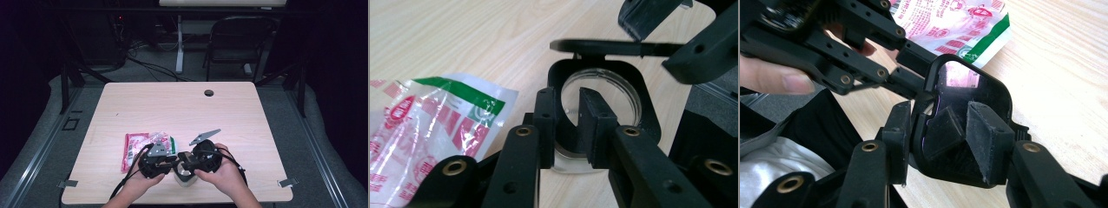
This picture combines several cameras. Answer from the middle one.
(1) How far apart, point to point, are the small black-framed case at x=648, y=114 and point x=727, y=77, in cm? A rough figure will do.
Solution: ~143 cm
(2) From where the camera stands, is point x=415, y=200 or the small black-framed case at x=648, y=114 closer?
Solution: point x=415, y=200
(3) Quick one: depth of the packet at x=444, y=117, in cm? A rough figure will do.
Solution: ~14 cm
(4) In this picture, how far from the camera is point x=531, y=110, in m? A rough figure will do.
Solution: ~0.21 m
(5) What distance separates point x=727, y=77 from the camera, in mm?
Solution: ~1139 mm
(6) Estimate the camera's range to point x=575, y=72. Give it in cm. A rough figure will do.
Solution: ~14 cm
